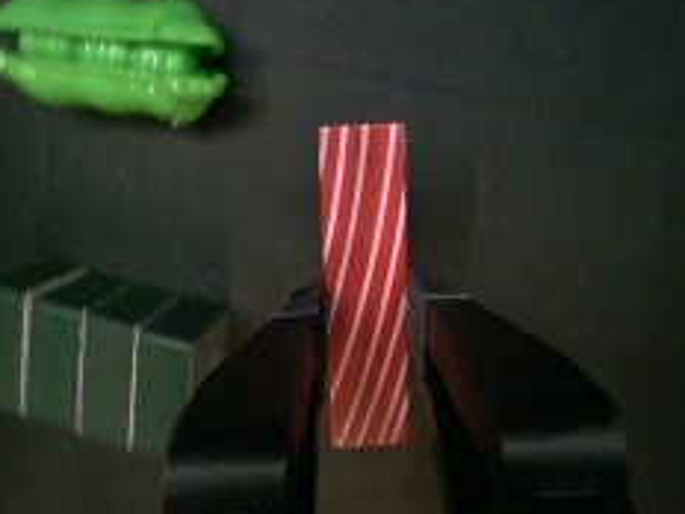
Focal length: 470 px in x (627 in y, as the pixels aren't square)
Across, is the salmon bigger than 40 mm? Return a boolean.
false
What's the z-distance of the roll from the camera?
170 mm
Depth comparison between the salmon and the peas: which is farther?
the peas
